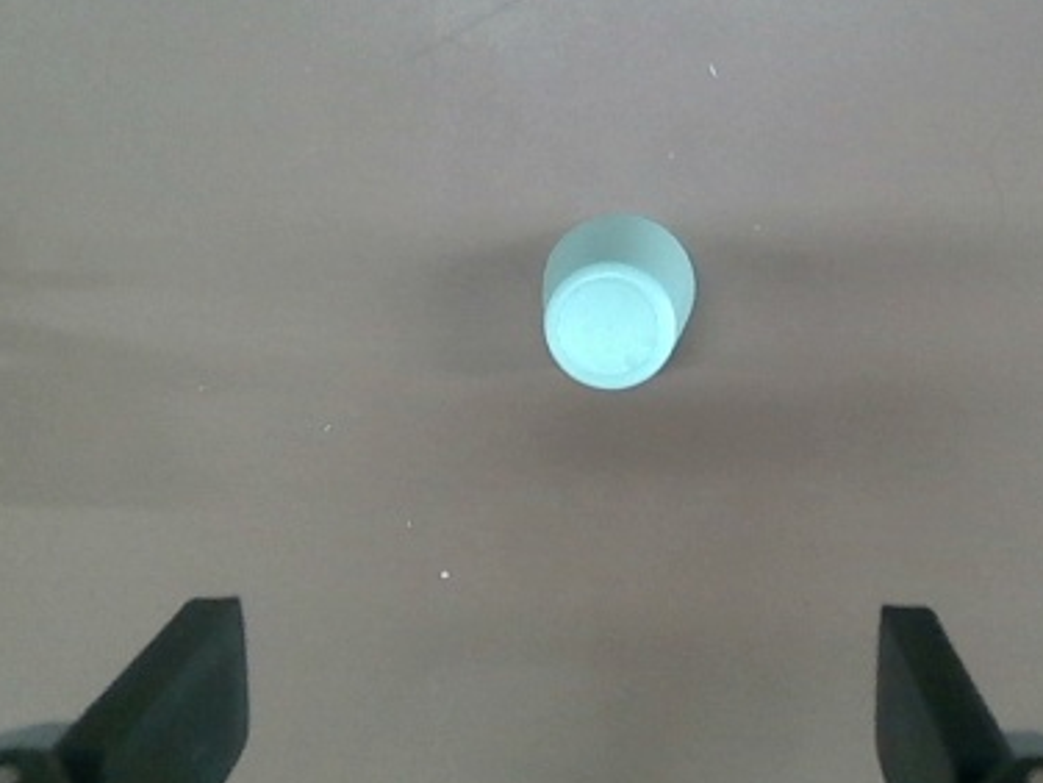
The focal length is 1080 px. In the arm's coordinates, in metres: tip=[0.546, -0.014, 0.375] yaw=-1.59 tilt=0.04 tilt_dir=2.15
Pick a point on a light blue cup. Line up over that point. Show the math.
Light blue cup: at (617, 270)
Spot straight below the gripper: (635, 287)
Gap right in the image ≈ -0.008 m
Gap up in the image ≈ 0.007 m
Image right, in the arm's axes = (cos(yaw), sin(yaw)) = (cos(-1.59), sin(-1.59)) = (-0.019, -1.000)
Image up, in the arm's axes = (-sin(yaw), cos(yaw)) = (1.000, -0.019)
Move = gap right × image right + gap up × image up = -0.008 × (-0.019, -1.000) + 0.007 × (1.000, -0.019) = (0.007, 0.008) m
New position = tip + move = (0.546, -0.014) + (0.007, 0.008) = (0.553, -0.006) m
Distance to move = √(0.007² + 0.008²) = 0.011 m
Lined up already (within 0.02 m)? 0.011 < 0.02, so yes
